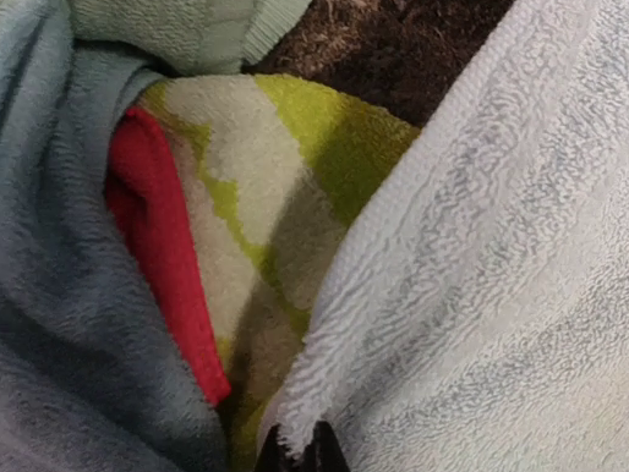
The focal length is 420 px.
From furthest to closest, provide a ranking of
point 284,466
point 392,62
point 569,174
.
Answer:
point 392,62
point 569,174
point 284,466

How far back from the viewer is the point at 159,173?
0.340ft

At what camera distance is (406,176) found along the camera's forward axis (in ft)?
0.285

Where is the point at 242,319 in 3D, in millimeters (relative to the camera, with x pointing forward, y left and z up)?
(111, 19, -23)

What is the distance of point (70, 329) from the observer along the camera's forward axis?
0.273ft

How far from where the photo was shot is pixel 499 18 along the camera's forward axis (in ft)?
0.371

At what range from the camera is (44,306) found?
0.081 metres

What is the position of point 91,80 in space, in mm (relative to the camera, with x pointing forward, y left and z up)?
(100, 62, 43)

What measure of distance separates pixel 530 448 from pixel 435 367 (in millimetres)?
51

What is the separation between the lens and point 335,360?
0.089 metres

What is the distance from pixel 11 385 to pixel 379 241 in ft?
0.286

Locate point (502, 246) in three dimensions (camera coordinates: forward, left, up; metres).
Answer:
(0.098, -0.047, -0.003)

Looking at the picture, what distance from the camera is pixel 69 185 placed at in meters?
0.091

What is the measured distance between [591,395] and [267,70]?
6.17 inches

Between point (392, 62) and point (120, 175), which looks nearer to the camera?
point (120, 175)

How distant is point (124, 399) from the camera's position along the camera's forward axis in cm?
8.7

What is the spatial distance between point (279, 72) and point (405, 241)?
0.082 m

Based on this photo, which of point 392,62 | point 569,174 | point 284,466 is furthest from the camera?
point 392,62

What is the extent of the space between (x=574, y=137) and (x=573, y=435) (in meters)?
0.095

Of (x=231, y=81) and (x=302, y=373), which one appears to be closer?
(x=302, y=373)

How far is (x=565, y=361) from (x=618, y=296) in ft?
0.084

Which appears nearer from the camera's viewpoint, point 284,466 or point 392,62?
point 284,466

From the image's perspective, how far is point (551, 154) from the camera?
0.097m
